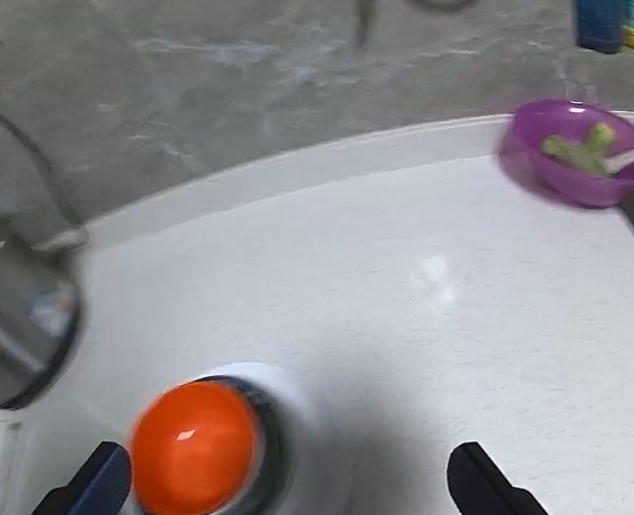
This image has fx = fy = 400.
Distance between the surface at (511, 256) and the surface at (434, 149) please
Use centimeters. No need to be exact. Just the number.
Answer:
21
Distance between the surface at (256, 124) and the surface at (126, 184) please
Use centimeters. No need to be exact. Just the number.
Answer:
24
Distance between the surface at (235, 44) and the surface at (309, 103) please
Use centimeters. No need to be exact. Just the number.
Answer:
13
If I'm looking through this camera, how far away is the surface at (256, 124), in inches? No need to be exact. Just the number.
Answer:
22
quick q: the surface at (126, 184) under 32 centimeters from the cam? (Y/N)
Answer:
N
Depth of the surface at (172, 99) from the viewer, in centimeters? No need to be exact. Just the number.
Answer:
51
